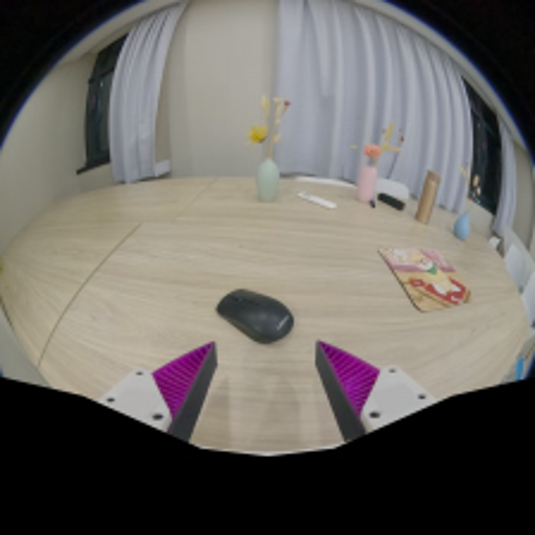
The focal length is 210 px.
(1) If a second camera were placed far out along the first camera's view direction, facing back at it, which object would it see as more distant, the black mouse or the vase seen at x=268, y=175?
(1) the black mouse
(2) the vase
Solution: (1) the black mouse
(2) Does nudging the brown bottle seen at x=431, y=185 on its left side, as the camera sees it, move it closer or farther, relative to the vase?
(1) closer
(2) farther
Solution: (2) farther
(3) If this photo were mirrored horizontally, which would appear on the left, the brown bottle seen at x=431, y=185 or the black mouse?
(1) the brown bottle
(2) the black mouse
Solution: (1) the brown bottle
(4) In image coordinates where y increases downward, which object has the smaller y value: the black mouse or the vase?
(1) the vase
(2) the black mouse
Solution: (1) the vase
